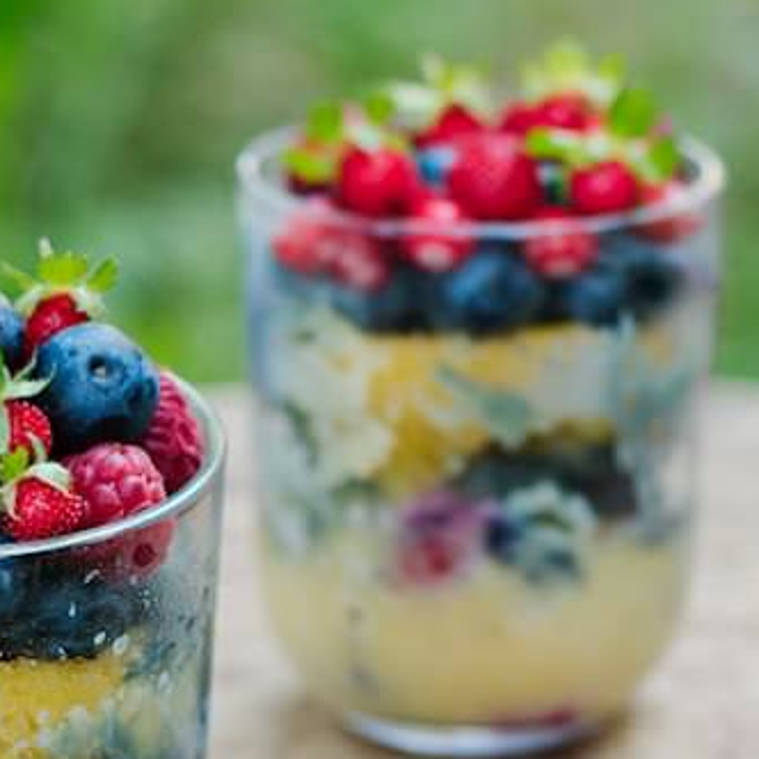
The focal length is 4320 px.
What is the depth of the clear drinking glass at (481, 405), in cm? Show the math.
Edge pixels: (485, 223), (485, 758)
True size ≈ 8.2 cm
Size in the image = 758 - 223 = 535 px
Distance = focal length * true size / size in the image = 4320 * 8.2 / 535 = 66.2 cm
